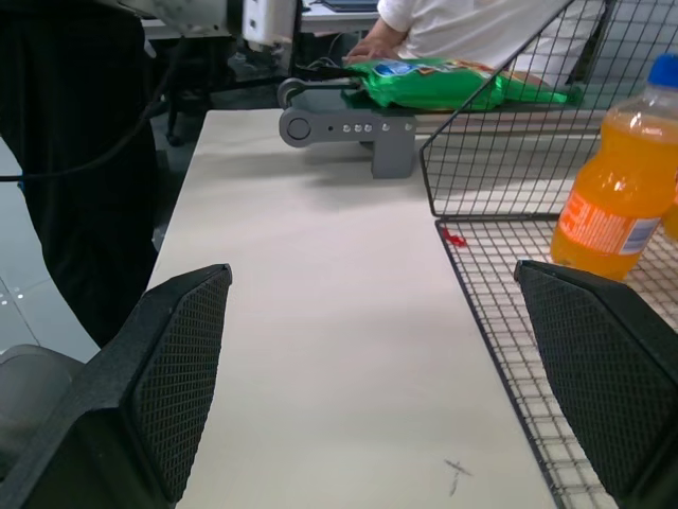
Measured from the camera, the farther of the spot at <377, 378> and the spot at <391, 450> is the spot at <377, 378>.
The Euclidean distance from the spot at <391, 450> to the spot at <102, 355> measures seven inches.
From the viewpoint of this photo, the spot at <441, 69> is seventeen inches away.
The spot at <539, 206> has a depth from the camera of sixteen inches.
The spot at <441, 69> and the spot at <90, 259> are twenty-eight inches apart.
